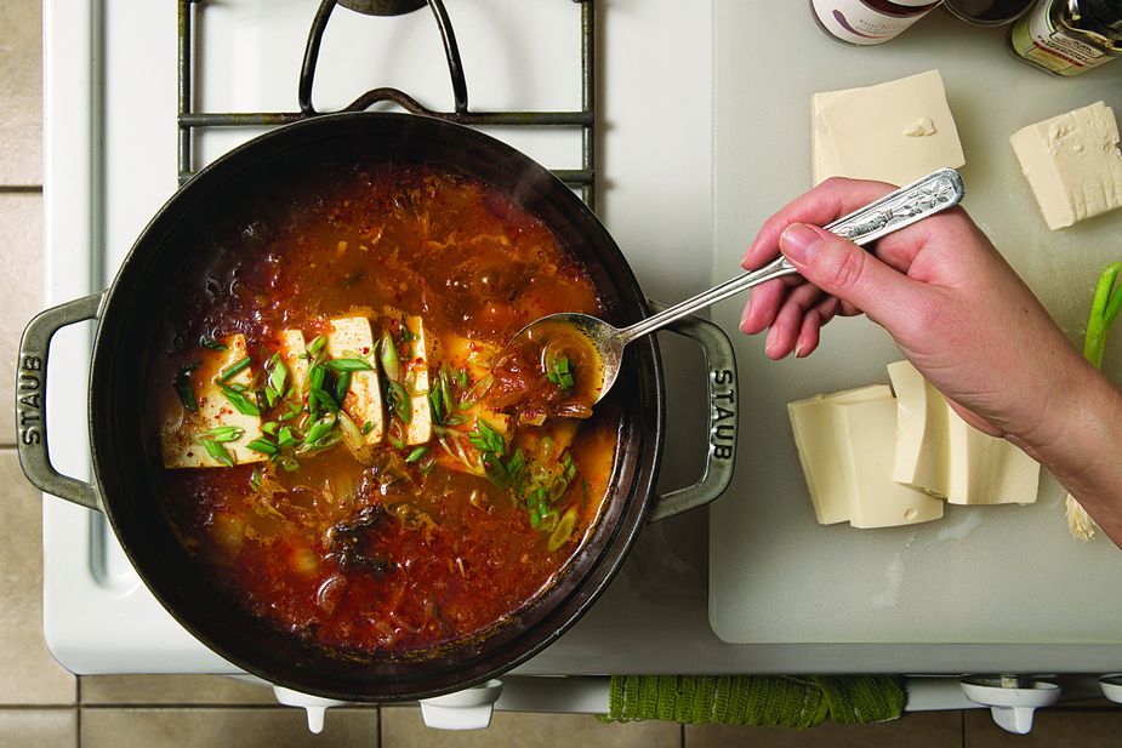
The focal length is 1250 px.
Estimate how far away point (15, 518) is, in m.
0.893
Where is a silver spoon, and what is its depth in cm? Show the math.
Location: (618, 340)
Opposite edges: (545, 365), (960, 183)
Size in pixels = √((960 − 545)² + (365 − 183)²) = 453 px
Physical size ≈ 20.3 cm
Depth = focal length × physical size / size in pixels = 1250 × 20.3 / 453 = 56.0 cm
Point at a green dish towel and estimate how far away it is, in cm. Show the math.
Location: (756, 700)
Opposite edges: (610, 700), (906, 700)
Size in pixels = 906 − 610 = 296 px
Physical size ≈ 16.4 cm
Depth = focal length × physical size / size in pixels = 1250 × 16.4 / 296 = 69.3 cm
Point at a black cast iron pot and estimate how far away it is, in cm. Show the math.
Location: (132, 452)
Opposite edges: (21, 380), (734, 438)
Size in pixels = √((734 − 21)² + (438 − 380)²) = 715 px
Physical size ≈ 32.4 cm
Depth = focal length × physical size / size in pixels = 1250 × 32.4 / 715 = 56.6 cm
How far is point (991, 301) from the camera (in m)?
0.547
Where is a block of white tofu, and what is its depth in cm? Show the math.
Location: (884, 131)
Opposite edges: (812, 140), (954, 123)
Size in pixels = √((954 − 812)² + (140 − 123)²) = 143 px
Physical size ≈ 7.2 cm
Depth = focal length × physical size / size in pixels = 1250 × 7.2 / 143 = 62.9 cm
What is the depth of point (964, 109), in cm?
65.3
